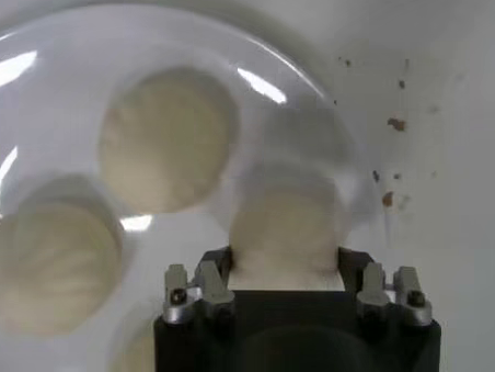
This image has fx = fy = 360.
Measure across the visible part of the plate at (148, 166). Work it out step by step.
Real size ≈ 22.7 cm
Edges: (148, 6), (148, 319)
Size in pixels = 319 - 6 = 313 px
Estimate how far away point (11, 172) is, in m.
0.242
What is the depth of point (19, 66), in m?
0.230
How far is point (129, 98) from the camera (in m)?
0.243
